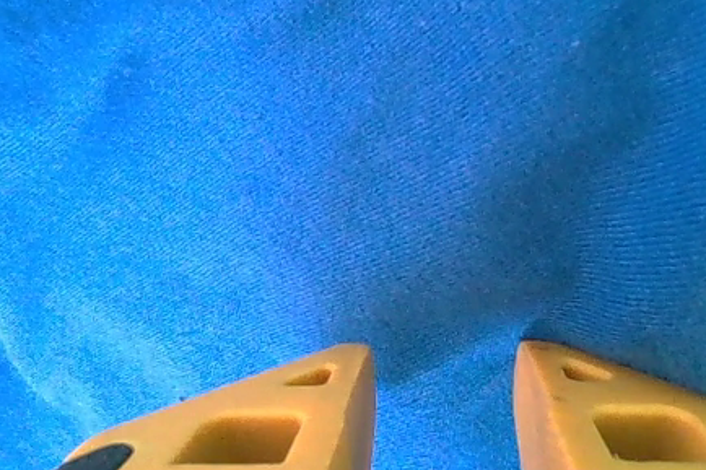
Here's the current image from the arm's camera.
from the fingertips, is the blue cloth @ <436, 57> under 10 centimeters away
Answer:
yes
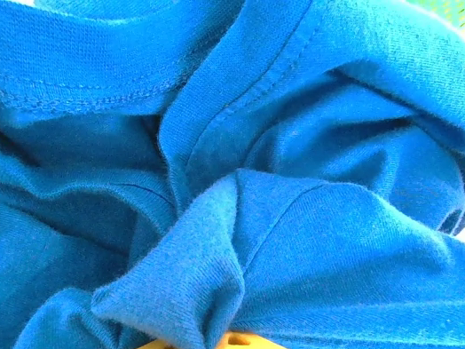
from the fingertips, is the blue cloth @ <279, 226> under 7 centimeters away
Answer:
yes
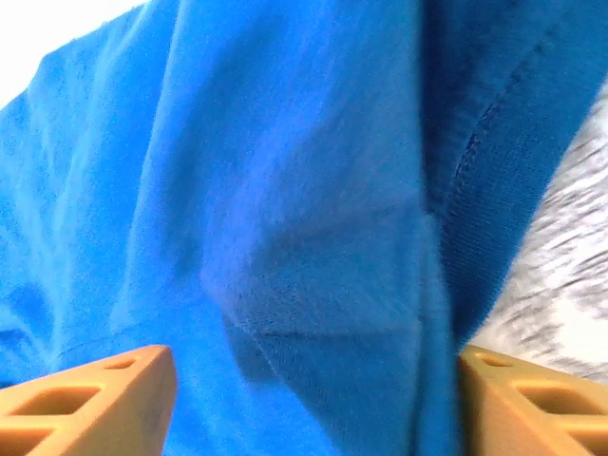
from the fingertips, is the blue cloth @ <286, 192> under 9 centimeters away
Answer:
yes
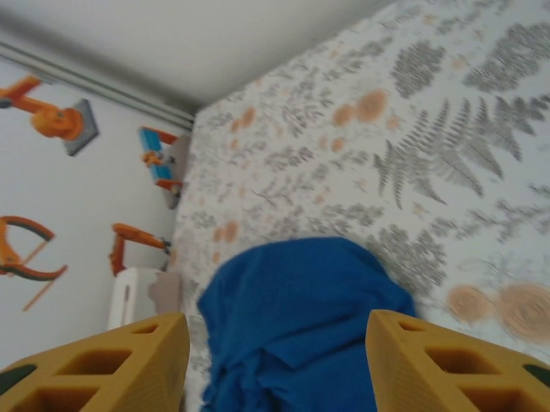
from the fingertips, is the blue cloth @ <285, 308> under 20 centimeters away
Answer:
no
